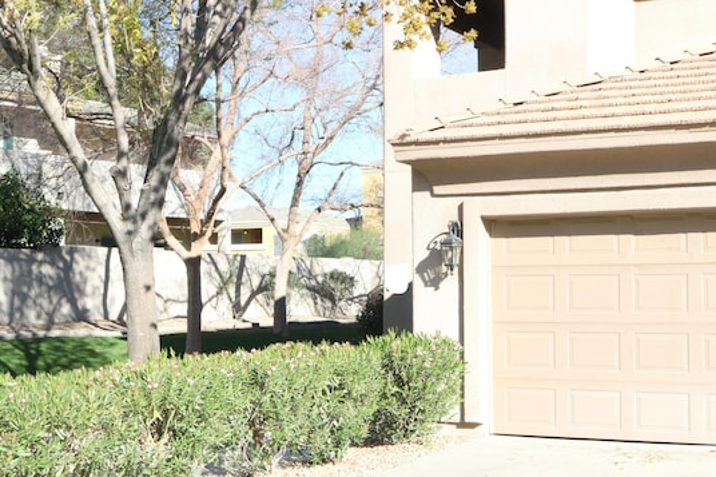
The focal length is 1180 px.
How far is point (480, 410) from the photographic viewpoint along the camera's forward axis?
13005mm

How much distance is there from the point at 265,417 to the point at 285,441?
28cm

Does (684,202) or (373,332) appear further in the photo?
(373,332)

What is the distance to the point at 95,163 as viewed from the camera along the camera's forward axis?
34.0 m

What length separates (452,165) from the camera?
13.3 m

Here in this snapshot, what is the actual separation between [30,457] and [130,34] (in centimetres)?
885

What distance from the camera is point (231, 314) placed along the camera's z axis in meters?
36.5

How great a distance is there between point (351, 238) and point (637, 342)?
2085 inches

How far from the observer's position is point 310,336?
1230 inches

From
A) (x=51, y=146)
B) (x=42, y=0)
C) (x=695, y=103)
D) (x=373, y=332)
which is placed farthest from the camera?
(x=51, y=146)

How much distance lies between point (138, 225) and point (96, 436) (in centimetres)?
641

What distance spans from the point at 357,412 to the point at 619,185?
145 inches

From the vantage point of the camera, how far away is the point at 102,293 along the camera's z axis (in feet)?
101

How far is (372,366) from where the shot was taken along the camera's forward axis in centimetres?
1172

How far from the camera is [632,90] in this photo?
13.6 metres

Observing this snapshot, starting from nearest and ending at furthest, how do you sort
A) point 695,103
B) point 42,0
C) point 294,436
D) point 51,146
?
point 294,436 < point 695,103 < point 42,0 < point 51,146

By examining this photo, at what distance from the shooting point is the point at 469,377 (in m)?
13.0

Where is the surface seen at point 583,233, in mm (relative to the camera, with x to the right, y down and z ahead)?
(2435, -58, 12750)

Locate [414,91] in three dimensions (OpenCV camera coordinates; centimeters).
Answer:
(87, -226, 1814)

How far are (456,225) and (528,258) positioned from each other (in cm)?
89

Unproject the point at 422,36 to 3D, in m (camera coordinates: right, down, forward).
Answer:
(0.76, -2.37, 13.84)

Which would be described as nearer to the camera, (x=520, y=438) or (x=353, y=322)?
(x=520, y=438)

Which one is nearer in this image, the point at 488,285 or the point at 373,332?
the point at 488,285
